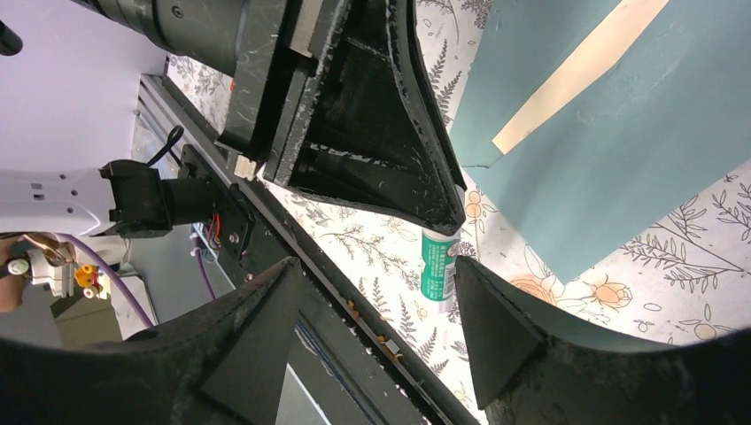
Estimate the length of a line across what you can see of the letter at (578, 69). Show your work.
Physical size ≈ 2.1 cm
Opposite edges: (567, 58), (592, 83)
Apparent size = √((592 − 567)² + (83 − 58)²) = 35 px
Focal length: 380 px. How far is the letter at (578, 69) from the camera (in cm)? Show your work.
Depth = focal length × physical size ÷ apparent size = 380 × 2.1 ÷ 35 = 22.8 cm
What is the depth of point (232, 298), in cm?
9.9
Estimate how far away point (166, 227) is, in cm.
46.8
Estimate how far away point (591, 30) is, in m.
0.225
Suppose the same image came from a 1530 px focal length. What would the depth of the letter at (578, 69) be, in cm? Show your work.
Depth = focal length × physical size ÷ apparent size = 1530 × 2.1 ÷ 35 = 91.8 cm
